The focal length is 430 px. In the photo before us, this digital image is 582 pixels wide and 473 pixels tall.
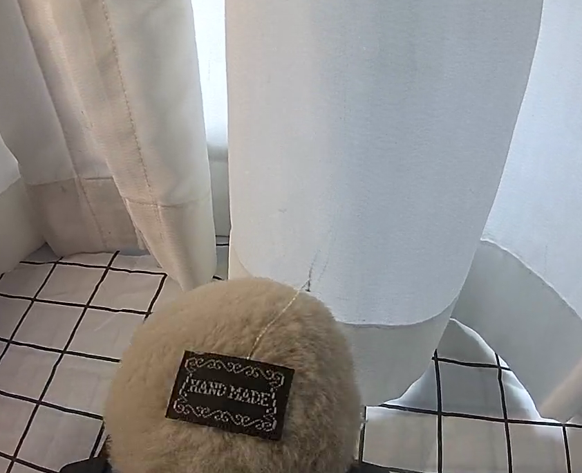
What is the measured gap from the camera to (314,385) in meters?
0.086

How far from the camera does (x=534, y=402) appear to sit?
232mm

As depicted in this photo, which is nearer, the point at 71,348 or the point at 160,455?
the point at 160,455

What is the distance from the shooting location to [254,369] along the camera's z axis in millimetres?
86

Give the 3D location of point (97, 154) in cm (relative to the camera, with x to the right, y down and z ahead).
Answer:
(-12.9, -6.1, 26.9)

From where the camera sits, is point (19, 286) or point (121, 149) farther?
point (19, 286)

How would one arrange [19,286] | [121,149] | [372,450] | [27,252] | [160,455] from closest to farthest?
[160,455] < [372,450] < [121,149] < [19,286] < [27,252]

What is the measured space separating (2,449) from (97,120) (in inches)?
8.10

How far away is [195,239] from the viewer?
27.8cm

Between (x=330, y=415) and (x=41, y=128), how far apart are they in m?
0.272

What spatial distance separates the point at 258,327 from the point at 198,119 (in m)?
0.180

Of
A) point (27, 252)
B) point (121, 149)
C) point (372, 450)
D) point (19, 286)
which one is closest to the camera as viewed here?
point (372, 450)

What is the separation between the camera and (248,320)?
0.094 m

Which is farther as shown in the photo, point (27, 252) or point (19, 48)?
point (27, 252)

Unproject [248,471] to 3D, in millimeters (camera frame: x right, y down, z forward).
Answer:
(-8, 46, 75)

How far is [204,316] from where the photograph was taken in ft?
0.316

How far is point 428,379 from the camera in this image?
25.0cm

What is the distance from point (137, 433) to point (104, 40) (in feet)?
0.637

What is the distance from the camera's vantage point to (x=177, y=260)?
0.915 ft

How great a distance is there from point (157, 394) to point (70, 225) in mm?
266

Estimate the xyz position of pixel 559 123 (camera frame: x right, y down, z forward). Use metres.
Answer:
(0.146, -0.069, 0.194)

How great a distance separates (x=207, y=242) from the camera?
0.291 meters
